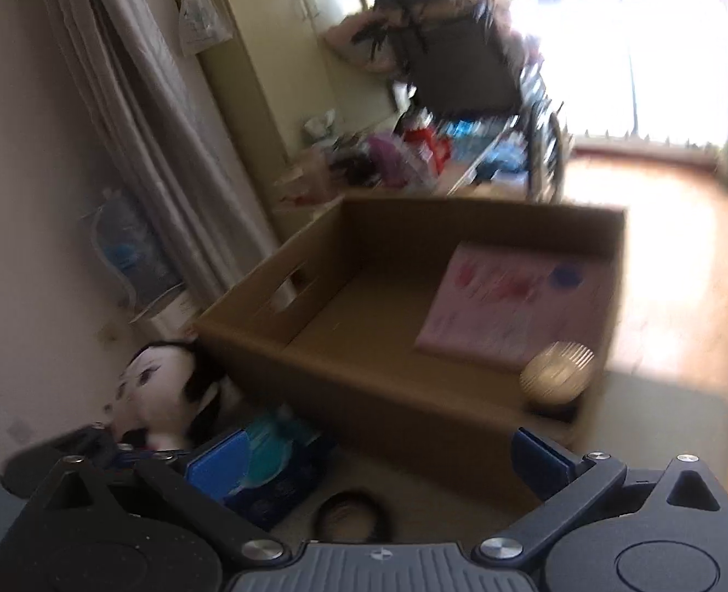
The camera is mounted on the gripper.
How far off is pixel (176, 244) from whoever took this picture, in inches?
Approx. 43.0 inches
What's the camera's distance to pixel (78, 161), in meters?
Approx. 0.923 meters
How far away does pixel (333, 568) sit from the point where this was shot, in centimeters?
Approx. 5.0 centimeters
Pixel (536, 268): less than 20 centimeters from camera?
No
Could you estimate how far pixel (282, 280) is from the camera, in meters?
Approx. 0.463 meters
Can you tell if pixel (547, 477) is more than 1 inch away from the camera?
Yes
